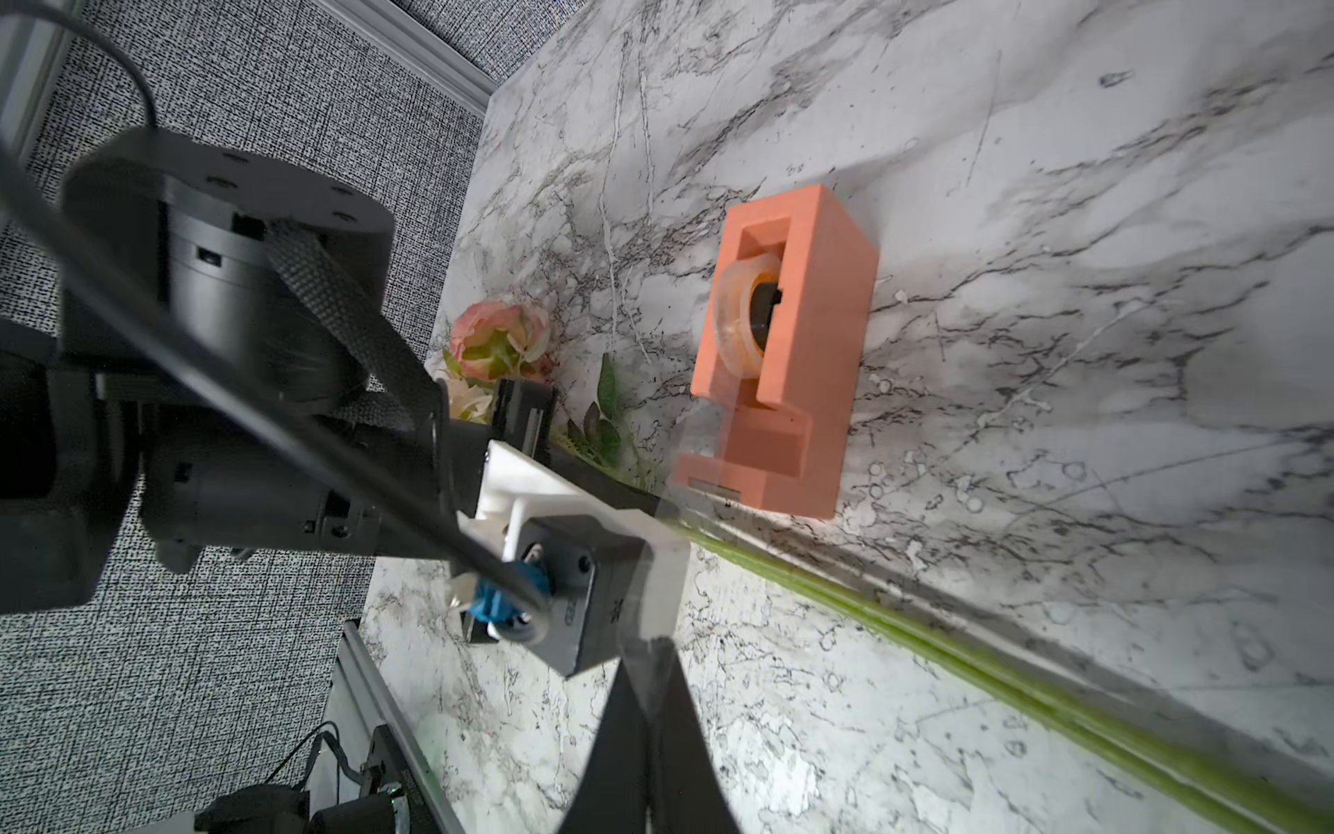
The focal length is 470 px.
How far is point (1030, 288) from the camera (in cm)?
16.9
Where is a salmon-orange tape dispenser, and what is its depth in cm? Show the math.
Location: (787, 346)
Edges: (750, 507), (817, 185)
Span in pixels = sqrt((817 - 750)^2 + (507 - 185)^2) = 329 px
Physical span: about 11.3 cm
Distance = focal length * physical span / span in pixels = 470 * 11.3 / 329 = 16.1 cm
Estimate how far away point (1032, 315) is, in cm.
16.6
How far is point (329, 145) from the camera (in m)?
0.619
